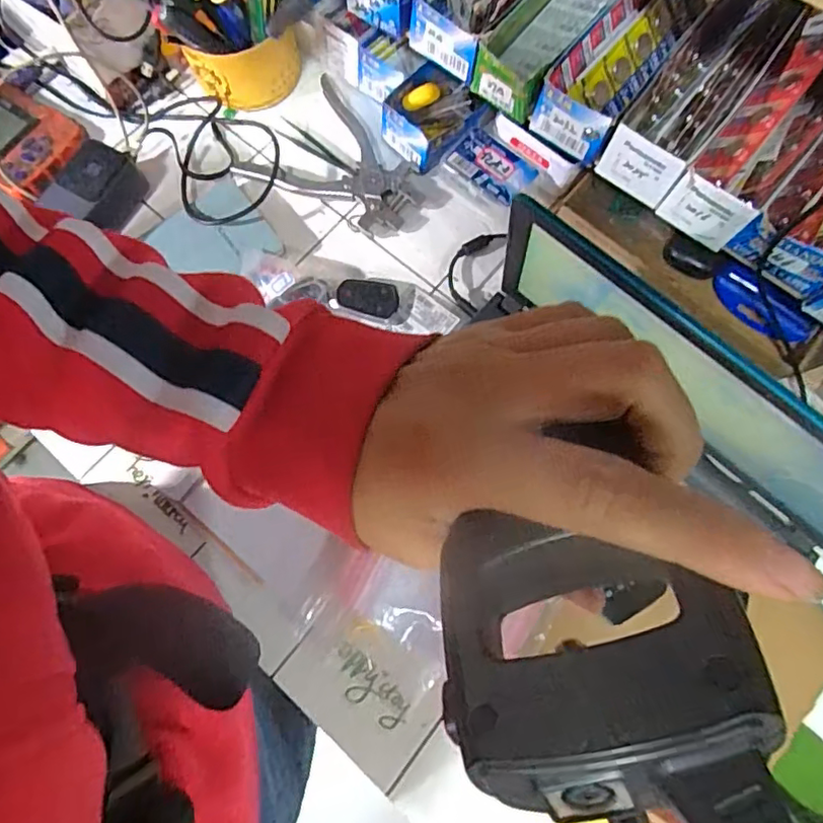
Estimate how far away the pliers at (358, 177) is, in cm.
59.4
